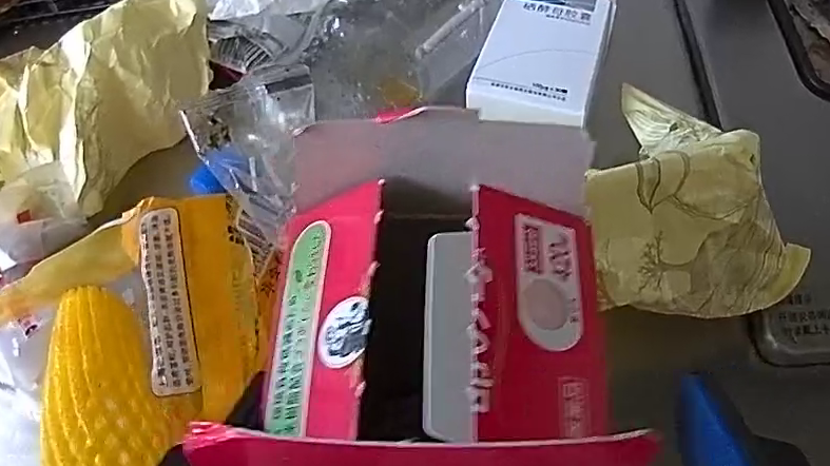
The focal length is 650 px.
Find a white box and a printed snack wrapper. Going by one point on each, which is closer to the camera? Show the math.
White box: pixel (545, 46), depth ≈ 24.3 cm
Printed snack wrapper: pixel (687, 232), depth ≈ 18.6 cm
Compare the depths: 18.6 < 24.3
Closer to the camera: printed snack wrapper
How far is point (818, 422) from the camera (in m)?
0.204
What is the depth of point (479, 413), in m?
0.090
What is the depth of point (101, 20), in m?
0.242
